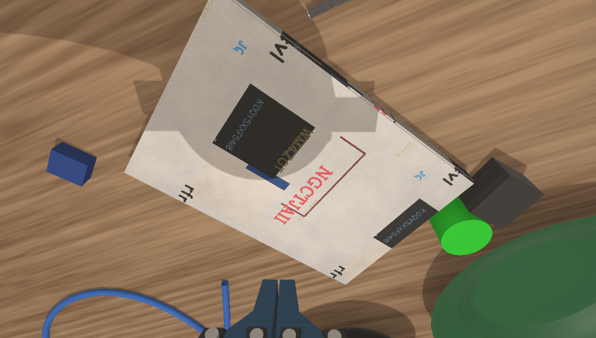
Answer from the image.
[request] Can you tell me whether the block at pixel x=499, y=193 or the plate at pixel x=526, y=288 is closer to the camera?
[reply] The block is the nearer one.
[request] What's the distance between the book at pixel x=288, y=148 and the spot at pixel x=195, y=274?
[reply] Somewhere around 15.4 cm.
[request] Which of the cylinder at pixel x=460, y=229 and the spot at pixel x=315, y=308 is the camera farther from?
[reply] The spot at pixel x=315, y=308.
